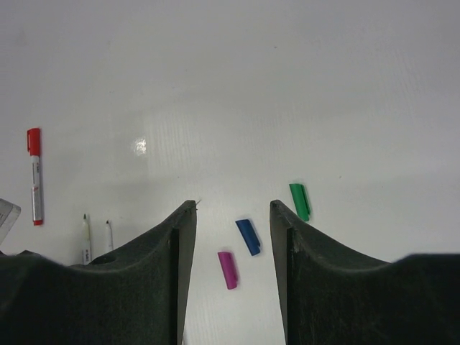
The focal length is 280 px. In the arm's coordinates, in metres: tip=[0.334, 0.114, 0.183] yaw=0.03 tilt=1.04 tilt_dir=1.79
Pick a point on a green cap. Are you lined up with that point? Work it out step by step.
Green cap: at (297, 190)
Where the gripper would land, going straight down: (281, 208)
Offset right in the picture: about 0.019 m
Offset up in the picture: about 0.018 m
Picture right, in the arm's axes = (cos(yaw), sin(yaw)) = (cos(0.03), sin(0.03)) = (1.000, 0.030)
Picture up, in the arm's axes = (-sin(yaw), cos(yaw)) = (-0.030, 1.000)
Move = offset right * picture right + offset up * picture up = 0.019 * (1.000, 0.030) + 0.018 * (-0.030, 1.000) = (0.018, 0.019) m
Goal = tip + move = (0.334, 0.114) + (0.018, 0.019) = (0.352, 0.133) m
Length of the move = sqrt(0.018^2 + 0.019^2) = 0.026 m
Lined up (within 0.02 m)? 0.026 >= 0.02, so no
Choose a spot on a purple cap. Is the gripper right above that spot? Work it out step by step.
Purple cap: at (226, 256)
Where the gripper would land, going straight down: (281, 208)
Offset right in the picture: about -0.063 m
Offset up in the picture: about -0.053 m
Picture right, in the arm's axes = (cos(yaw), sin(yaw)) = (cos(0.03), sin(0.03)) = (1.000, 0.030)
Picture up, in the arm's axes = (-sin(yaw), cos(yaw)) = (-0.030, 1.000)
Move = offset right * picture right + offset up * picture up = -0.063 * (1.000, 0.030) + (-0.053) * (-0.030, 1.000) = (-0.061, -0.055) m
Goal = tip + move = (0.334, 0.114) + (-0.061, -0.055) = (0.273, 0.059) m
Length of the move = sqrt((-0.061)^2 + (-0.055)^2) = 0.082 m
Lined up (within 0.02 m)? 0.082 >= 0.02, so no
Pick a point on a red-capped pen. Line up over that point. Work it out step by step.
Red-capped pen: at (34, 147)
Where the gripper would land, going straight down: (281, 208)
Offset right in the picture: about -0.353 m
Offset up in the picture: about 0.090 m
Picture right, in the arm's axes = (cos(yaw), sin(yaw)) = (cos(0.03), sin(0.03)) = (1.000, 0.030)
Picture up, in the arm's axes = (-sin(yaw), cos(yaw)) = (-0.030, 1.000)
Move = offset right * picture right + offset up * picture up = -0.353 * (1.000, 0.030) + 0.090 * (-0.030, 1.000) = (-0.356, 0.079) m
Goal = tip + move = (0.334, 0.114) + (-0.356, 0.079) = (-0.022, 0.193) m
Length of the move = sqrt((-0.356)^2 + 0.079^2) = 0.365 m
Already lined up (within 0.02 m)? 0.365 >= 0.02, so no
